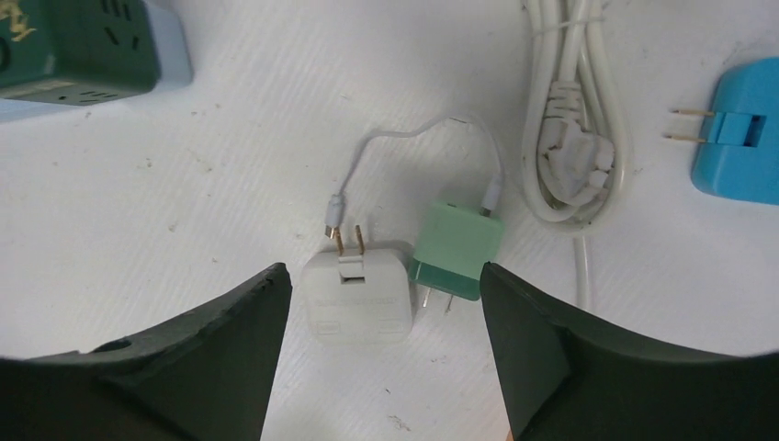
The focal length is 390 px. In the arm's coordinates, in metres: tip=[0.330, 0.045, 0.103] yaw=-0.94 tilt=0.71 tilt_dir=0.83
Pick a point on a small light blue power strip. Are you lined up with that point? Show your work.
Small light blue power strip: at (737, 161)
Where the gripper would land if lowered straight down: (410, 224)
Offset right in the picture ≈ 0.158 m
Offset up in the picture ≈ 0.040 m
Picture right, in the arm's axes = (cos(yaw), sin(yaw)) = (cos(-0.94), sin(-0.94)) = (0.590, -0.808)
Picture up, in the arm's axes = (-sin(yaw), cos(yaw)) = (0.808, 0.590)
Move = offset right × picture right + offset up × picture up = 0.158 × (0.590, -0.808) + 0.040 × (0.808, 0.590) = (0.126, -0.104) m
Goal = tip + move = (0.330, 0.045) + (0.126, -0.104) = (0.456, -0.059) m
Length of the move = √(0.126² + (-0.104)²) = 0.163 m
Lined up (within 0.02 m)? 0.163 ≥ 0.02, so no
